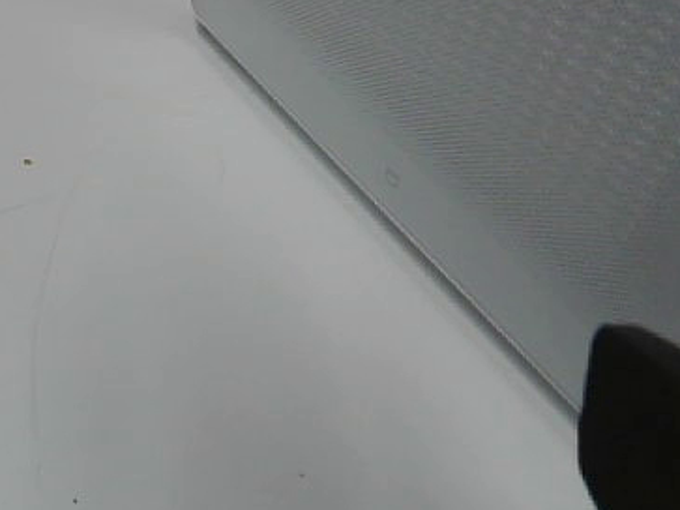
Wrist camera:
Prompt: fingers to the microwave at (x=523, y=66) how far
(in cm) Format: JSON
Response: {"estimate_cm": 23.4}

